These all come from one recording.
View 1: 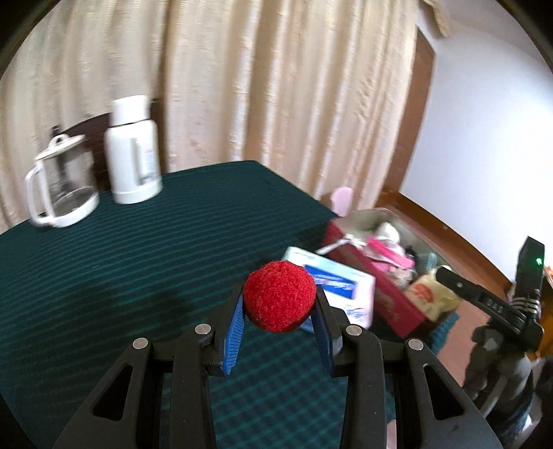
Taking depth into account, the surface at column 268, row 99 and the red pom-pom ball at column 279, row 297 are 76.4 centimetres apart.
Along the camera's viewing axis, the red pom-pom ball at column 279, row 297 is 9.6 centimetres out.
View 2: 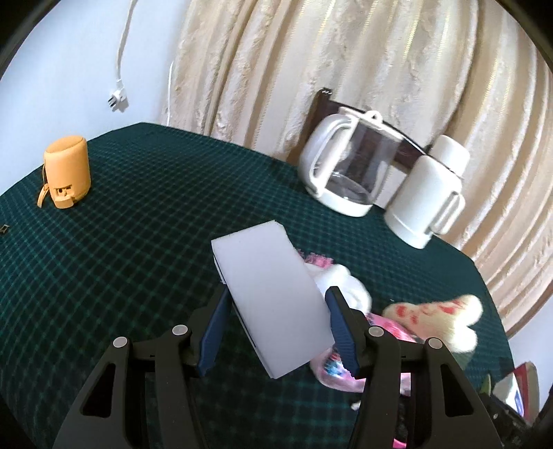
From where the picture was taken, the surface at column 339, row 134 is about 31.2 centimetres away.
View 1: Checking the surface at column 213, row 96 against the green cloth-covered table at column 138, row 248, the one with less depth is the green cloth-covered table at column 138, row 248.
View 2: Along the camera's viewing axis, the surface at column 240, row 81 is 46.3 centimetres out.
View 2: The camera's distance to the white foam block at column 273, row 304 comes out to 10.4 centimetres.
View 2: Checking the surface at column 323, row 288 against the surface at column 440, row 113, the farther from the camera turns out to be the surface at column 440, row 113.
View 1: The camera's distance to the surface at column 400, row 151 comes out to 178.9 centimetres.
